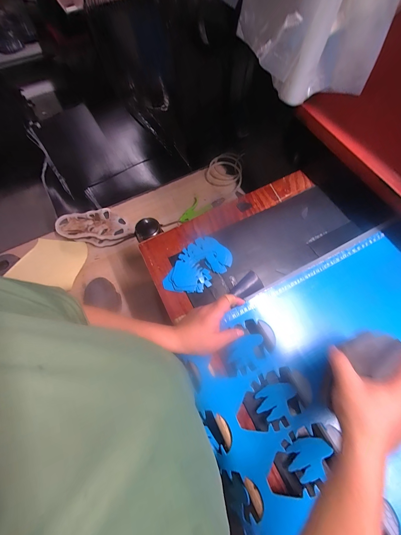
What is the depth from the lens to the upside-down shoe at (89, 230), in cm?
80.6
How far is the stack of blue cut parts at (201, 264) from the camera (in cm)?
47.4
